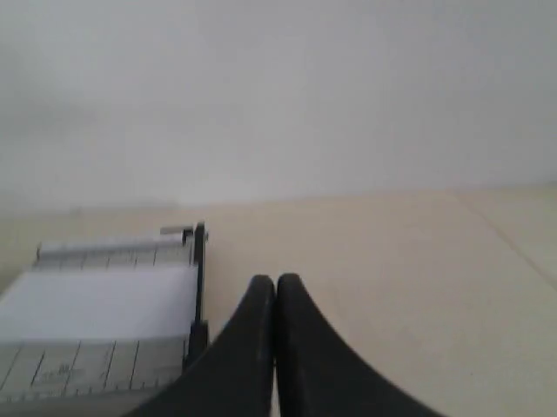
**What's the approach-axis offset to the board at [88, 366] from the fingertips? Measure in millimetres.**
183 mm

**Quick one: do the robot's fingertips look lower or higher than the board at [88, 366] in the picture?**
Higher

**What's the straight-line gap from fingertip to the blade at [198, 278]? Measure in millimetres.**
347 mm

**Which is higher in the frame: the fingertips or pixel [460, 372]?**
The fingertips

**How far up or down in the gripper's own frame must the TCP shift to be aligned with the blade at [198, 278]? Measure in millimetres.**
Down by 173 mm

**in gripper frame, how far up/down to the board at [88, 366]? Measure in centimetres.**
Down by 19 cm

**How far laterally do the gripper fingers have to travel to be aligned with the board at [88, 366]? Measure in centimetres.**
Left by 15 cm

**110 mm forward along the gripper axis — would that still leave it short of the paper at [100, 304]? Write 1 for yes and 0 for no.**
1

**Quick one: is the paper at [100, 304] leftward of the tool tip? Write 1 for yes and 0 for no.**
1

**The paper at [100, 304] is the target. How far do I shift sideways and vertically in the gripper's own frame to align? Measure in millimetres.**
Left by 170 mm, down by 182 mm

